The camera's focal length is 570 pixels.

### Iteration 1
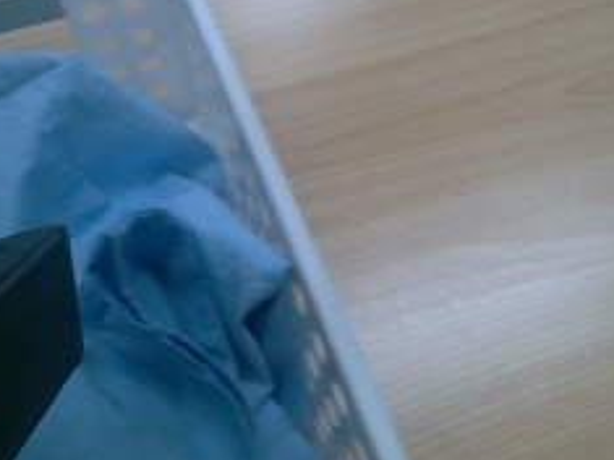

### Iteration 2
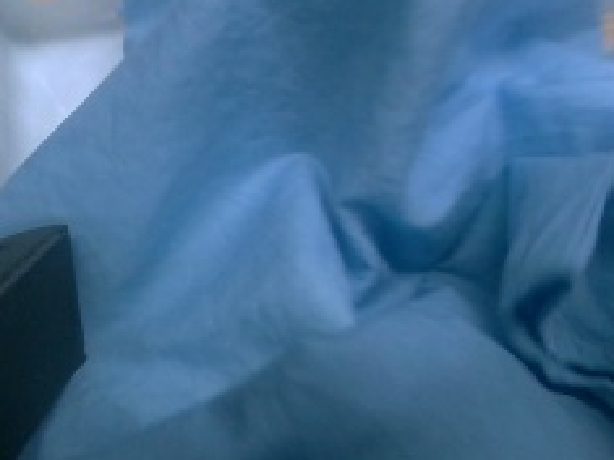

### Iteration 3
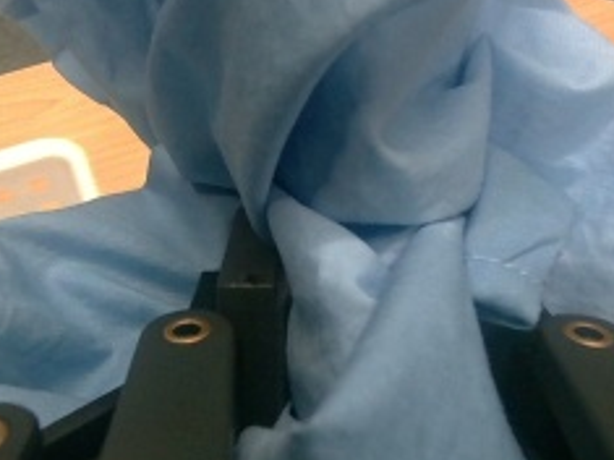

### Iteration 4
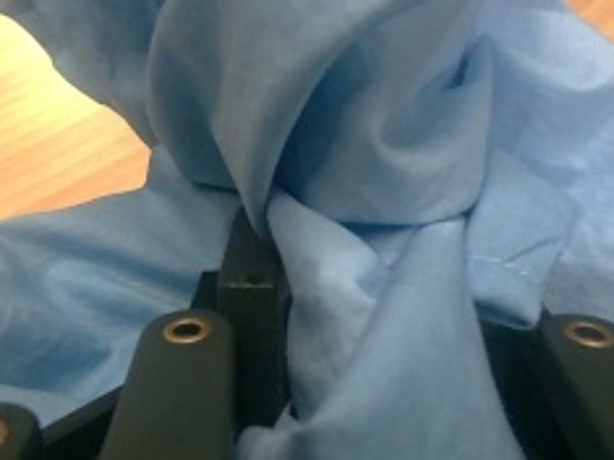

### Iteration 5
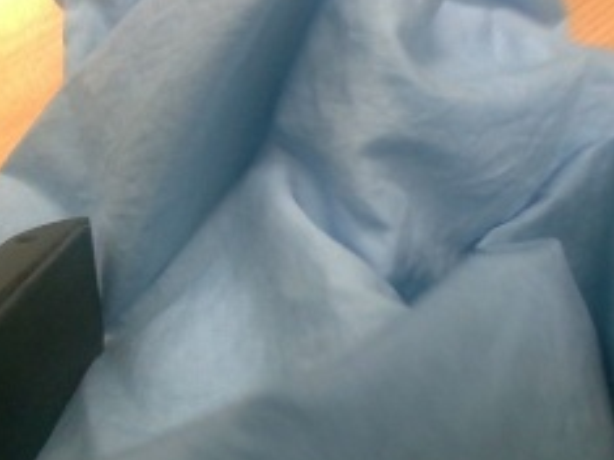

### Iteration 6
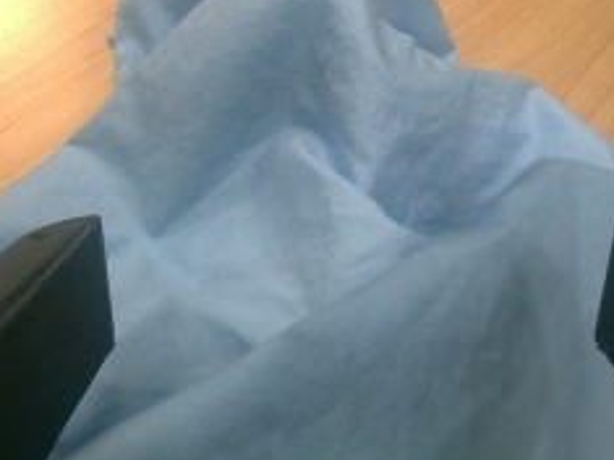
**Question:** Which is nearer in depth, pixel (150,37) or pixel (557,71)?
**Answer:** Pixel (150,37)

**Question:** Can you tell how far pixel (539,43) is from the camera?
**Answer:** 23.2 cm

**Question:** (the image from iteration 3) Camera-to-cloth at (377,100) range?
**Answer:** 8.3 cm

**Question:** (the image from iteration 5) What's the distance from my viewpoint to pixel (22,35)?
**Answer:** 15.9 cm

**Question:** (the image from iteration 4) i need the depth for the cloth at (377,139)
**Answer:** 8.6 cm

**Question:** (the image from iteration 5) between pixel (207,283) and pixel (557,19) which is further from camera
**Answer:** Pixel (557,19)

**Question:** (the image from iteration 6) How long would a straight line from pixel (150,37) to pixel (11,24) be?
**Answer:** 7.5 cm

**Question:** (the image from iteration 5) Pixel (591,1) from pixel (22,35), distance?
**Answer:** 16.8 cm

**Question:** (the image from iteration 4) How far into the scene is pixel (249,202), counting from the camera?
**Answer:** 9.3 cm

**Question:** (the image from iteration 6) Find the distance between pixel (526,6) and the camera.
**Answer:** 24.1 cm

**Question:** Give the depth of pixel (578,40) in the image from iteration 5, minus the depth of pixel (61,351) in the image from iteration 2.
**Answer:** 7.6 cm

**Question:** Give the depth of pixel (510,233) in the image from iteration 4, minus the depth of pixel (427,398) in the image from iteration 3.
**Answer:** 2.5 cm

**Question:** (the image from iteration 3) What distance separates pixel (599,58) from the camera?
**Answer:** 10.5 cm

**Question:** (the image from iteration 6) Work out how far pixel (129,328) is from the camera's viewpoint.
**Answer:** 15.9 cm

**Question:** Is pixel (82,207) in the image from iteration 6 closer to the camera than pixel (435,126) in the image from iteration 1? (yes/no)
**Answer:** Yes

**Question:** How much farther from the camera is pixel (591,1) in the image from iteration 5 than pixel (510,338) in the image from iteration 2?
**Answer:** 7.1 cm

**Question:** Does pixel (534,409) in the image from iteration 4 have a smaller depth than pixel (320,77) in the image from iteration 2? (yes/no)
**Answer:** Yes

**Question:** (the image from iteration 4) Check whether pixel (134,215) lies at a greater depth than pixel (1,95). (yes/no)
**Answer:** No

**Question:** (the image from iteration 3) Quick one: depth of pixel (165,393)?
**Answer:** 6.2 cm

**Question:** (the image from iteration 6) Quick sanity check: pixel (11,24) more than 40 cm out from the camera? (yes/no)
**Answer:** No

